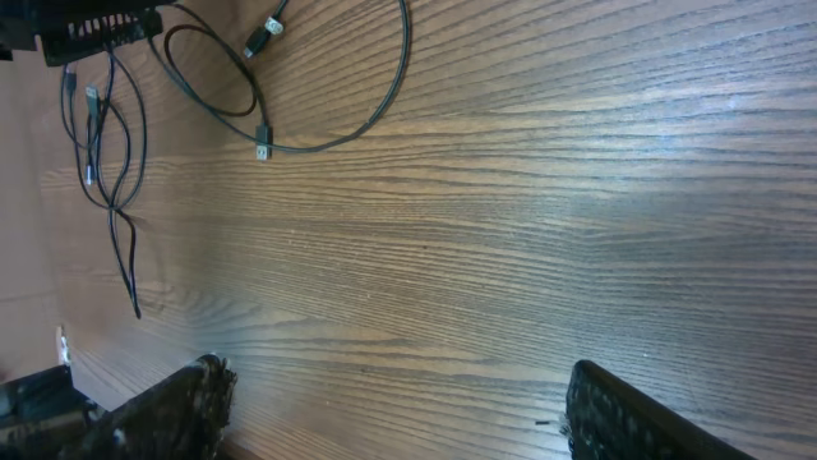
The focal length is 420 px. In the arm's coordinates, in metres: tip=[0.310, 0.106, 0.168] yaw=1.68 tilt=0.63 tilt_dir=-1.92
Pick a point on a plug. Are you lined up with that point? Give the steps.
Plug: at (262, 132)
Spot straight below the gripper: (572, 247)
Offset right in the picture ≈ -0.275 m
Offset up in the picture ≈ 0.073 m
Picture right, in the arm's axes = (cos(yaw), sin(yaw)) = (cos(1.68), sin(1.68)) = (-0.109, 0.994)
Picture up, in the arm's axes = (-sin(yaw), cos(yaw)) = (-0.994, -0.109)
Move = offset right × picture right + offset up × picture up = -0.275 × (-0.109, 0.994) + 0.073 × (-0.994, -0.109) = (-0.043, -0.281) m
Target = tip + move = (0.310, 0.106) + (-0.043, -0.281) = (0.267, -0.175) m
Distance to move = √((-0.043)² + (-0.281)²) = 0.284 m
Lined up (within 0.02 m)? 0.284 ≥ 0.02, so no
